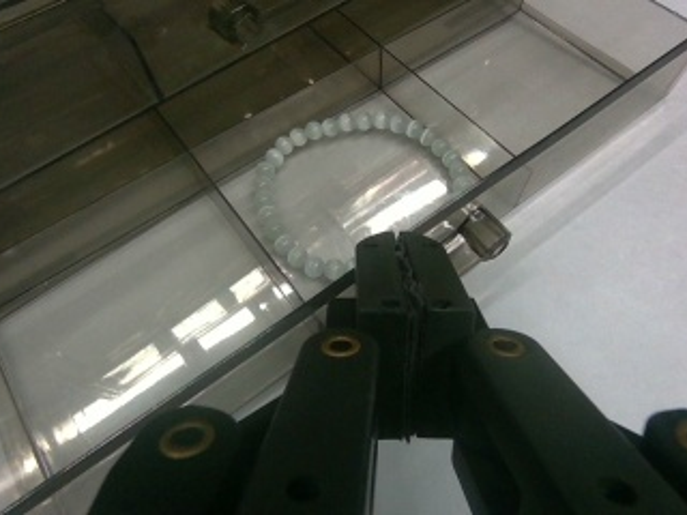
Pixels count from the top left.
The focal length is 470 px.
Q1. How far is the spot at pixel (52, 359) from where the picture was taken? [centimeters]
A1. Its depth is about 12.6cm.

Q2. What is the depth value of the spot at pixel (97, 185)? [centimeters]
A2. About 15.4cm.

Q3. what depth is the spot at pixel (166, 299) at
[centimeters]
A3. The camera is 13.3cm from the spot at pixel (166, 299).

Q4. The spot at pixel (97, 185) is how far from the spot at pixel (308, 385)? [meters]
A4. The distance is about 0.126m.

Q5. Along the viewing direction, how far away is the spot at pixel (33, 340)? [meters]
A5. Looks like 0.129m.

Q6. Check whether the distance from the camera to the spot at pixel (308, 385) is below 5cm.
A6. No.

